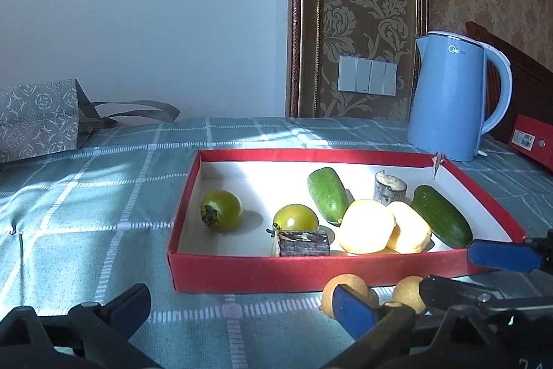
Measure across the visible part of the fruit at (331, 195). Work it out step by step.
True span ≈ 3.0 cm
Endpoints: (314, 204), (344, 189)
Span in the image = √((344 − 314)² + (204 − 189)²) = 34 px
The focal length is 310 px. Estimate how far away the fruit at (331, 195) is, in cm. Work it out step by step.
Depth = focal length × true span ÷ span in the image = 310 × 3.0 ÷ 34 = 27.4 cm
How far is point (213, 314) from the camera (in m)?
0.184
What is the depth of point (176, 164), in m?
0.386
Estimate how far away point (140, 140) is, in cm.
47.6
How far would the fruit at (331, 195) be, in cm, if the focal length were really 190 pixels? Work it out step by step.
Depth = focal length × true span ÷ span in the image = 190 × 3.0 ÷ 34 = 16.8 cm
